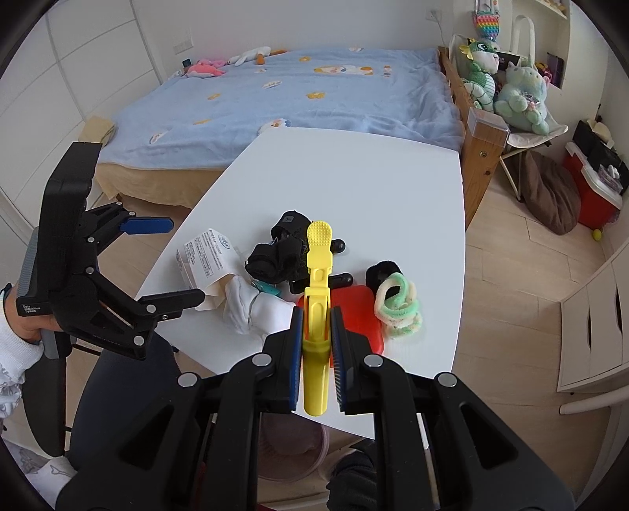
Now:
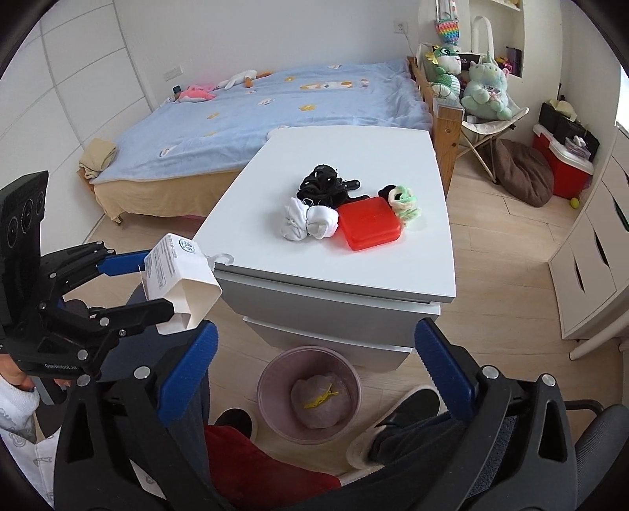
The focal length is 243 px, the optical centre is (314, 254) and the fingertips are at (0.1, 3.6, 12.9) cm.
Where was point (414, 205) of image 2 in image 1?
[410, 319]
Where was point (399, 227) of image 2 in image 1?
[381, 349]
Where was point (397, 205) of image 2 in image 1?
[385, 320]
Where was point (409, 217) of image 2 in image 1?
[400, 334]
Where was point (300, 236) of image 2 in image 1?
[242, 332]
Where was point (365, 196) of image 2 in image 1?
[347, 276]
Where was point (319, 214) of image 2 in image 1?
[264, 318]
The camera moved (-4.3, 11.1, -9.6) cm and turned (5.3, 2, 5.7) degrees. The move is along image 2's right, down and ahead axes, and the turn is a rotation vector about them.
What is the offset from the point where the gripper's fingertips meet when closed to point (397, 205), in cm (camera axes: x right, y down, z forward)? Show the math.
Match in image 1: (385, 320)
Lens distortion: small
With the camera's turn undone = (385, 320) rotated by (-5.3, -2, -5.7) degrees = (385, 337)
Disparity in y = 337 − 205 = 132 px
Pixels from centre = 337 − 254 = 83 px
Depth = (focal length × move down − pixels from centre × move ahead) / disparity = (243 × 11.1 − 83 × (-9.6)) / 132 = (2697.3 − (-796.8)) / 132 = 3494.1 / 132 = 26.5 cm
Right of the camera ≈ 9.7 cm
Down from the camera ≈ -5.7 cm
Offset = (right, down, depth) − fingertips = (9.7, -5.7, 26.5) − (0.1, 3.6, 12.9) = (9.6, -9.3, 13.6) cm
Would closing now pinch that exact spot? no
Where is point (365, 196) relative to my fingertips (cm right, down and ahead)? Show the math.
Match in image 1: (347, 276)
Lens distortion: small
With the camera's turn undone = (347, 276) rotated by (-5.3, -2, -5.7) degrees = (342, 296)
Disparity in y = 296 − 196 = 100 px
Pixels from centre = 296 − 254 = 42 px
Depth = (focal length × move down − pixels from centre × move ahead) / disparity = (243 × 11.1 − 42 × (-9.6)) / 100 = (2697.3 − (-403.2)) / 100 = 3100.5 / 100 = 31.0 cm
Right of the camera ≈ 6.8 cm
Down from the camera ≈ -7.7 cm
Offset = (right, down, depth) − fingertips = (6.8, -7.7, 31.0) − (0.1, 3.6, 12.9) = (6.7, -11.3, 18.1) cm
Would closing now pinch that exact spot? no
